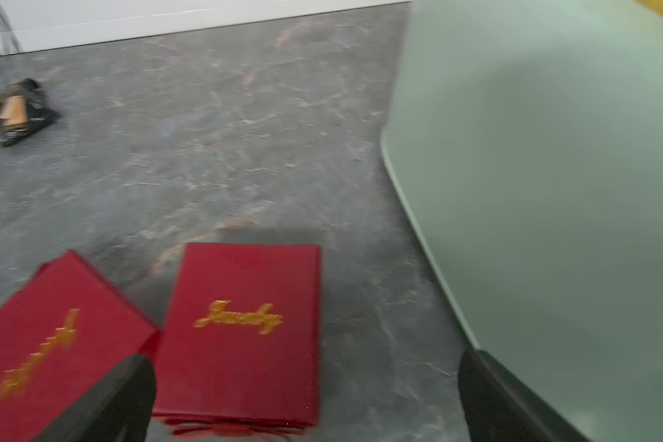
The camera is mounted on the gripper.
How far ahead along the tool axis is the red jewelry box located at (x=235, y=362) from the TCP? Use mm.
45mm
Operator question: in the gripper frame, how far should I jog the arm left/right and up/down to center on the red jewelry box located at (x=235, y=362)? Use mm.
Left: 36mm, then down: 60mm
